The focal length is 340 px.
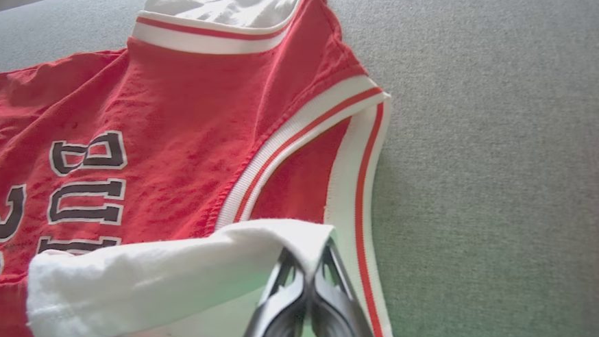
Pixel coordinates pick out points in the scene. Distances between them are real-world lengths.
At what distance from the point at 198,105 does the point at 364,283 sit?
0.141m

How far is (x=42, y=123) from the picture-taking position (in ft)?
0.756

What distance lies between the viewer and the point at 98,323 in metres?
0.116

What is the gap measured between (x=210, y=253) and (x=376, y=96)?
109 millimetres

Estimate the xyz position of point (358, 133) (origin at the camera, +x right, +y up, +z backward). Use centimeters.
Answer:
(3.1, 1.8, -18.1)

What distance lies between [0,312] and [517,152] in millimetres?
259

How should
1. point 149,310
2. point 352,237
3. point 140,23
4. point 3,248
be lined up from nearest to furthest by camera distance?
point 149,310 → point 352,237 → point 3,248 → point 140,23

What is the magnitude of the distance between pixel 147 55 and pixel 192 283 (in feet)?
0.574

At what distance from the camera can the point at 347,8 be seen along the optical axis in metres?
0.242

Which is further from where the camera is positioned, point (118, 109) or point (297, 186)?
point (118, 109)

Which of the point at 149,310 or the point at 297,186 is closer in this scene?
the point at 149,310

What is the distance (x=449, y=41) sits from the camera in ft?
0.675

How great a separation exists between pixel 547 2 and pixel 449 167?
139mm

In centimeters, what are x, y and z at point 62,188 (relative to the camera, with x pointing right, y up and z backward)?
(-14.5, -1.2, -20.6)

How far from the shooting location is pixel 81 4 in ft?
1.165

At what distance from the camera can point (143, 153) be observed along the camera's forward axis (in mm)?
203

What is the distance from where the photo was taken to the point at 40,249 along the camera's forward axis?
0.190 metres

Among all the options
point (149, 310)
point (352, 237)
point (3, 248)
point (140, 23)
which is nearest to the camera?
point (149, 310)

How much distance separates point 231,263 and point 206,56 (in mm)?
154

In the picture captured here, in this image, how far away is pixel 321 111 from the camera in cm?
17.4

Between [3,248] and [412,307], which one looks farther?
[3,248]

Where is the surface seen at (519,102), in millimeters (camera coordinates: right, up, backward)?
(113, 34, -175)

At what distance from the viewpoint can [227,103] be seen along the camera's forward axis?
20.8 centimetres
